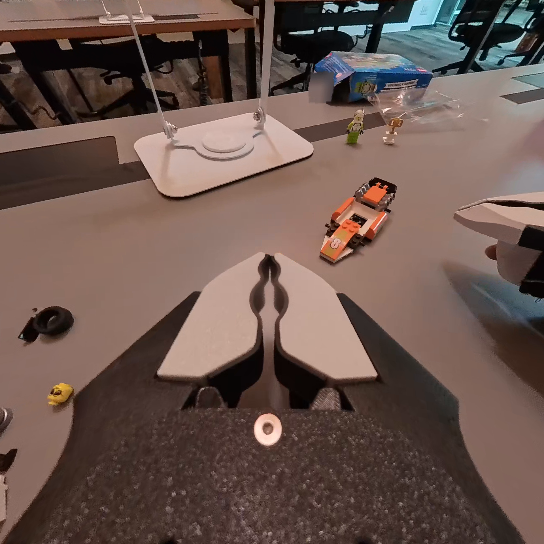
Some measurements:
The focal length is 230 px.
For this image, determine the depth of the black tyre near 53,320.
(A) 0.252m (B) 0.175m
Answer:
B
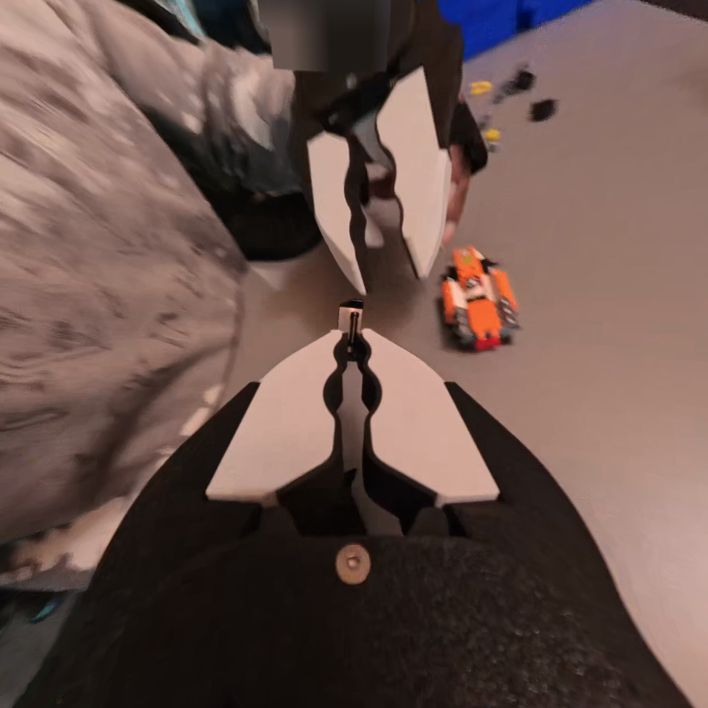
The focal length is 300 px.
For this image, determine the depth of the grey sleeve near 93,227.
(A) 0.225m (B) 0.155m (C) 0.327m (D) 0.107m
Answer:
A
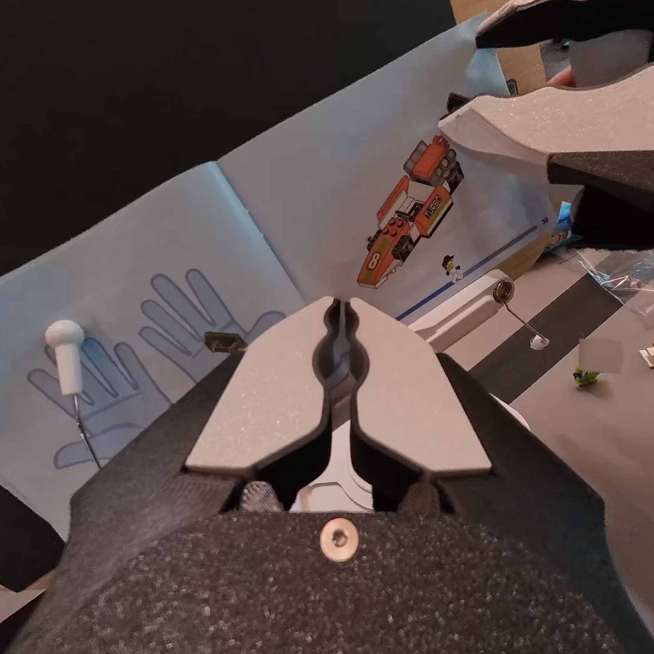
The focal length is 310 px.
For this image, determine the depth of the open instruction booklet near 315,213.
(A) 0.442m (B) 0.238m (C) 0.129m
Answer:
C
